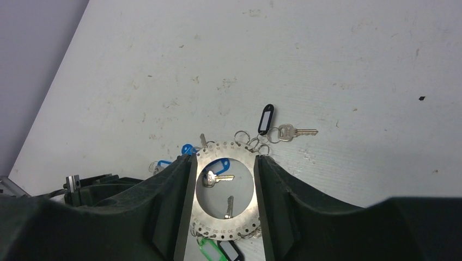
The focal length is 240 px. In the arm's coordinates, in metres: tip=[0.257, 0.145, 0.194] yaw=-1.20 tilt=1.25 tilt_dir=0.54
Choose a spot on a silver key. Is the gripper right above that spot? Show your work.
Silver key: pixel (289, 132)
Going straight down, the gripper lands at: (291, 186)
Offset right in the picture ≈ 0.004 m
Offset up in the picture ≈ 0.074 m
Picture right, in the arm's axes = (cos(yaw), sin(yaw)) = (cos(-1.20), sin(-1.20)) = (0.362, -0.932)
Picture up, in the arm's axes = (-sin(yaw), cos(yaw)) = (0.932, 0.362)
Move = offset right · picture right + offset up · picture up = 0.004 · (0.362, -0.932) + 0.074 · (0.932, 0.362) = (0.070, 0.023) m
Goal = tip + move = (0.257, 0.145) + (0.070, 0.023) = (0.327, 0.168) m
Length of the move = √(0.070² + 0.023²) = 0.074 m
Lined up (within 0.02 m)? 0.074 ≥ 0.02, so no
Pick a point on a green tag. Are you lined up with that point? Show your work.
Green tag: pixel (209, 248)
Going straight down, the gripper lands at: (291, 186)
Offset right in the picture ≈ -0.122 m
Offset up in the picture ≈ -0.081 m
Picture right, in the arm's axes = (cos(yaw), sin(yaw)) = (cos(-1.20), sin(-1.20)) = (0.362, -0.932)
Picture up, in the arm's axes = (-sin(yaw), cos(yaw)) = (0.932, 0.362)
Move = offset right · picture right + offset up · picture up = -0.122 · (0.362, -0.932) + (-0.081) · (0.932, 0.362) = (-0.120, 0.084) m
Goal = tip + move = (0.257, 0.145) + (-0.120, 0.084) = (0.137, 0.229) m
Length of the move = √((-0.120)² + 0.084²) = 0.146 m
Lined up (within 0.02 m)? 0.146 ≥ 0.02, so no
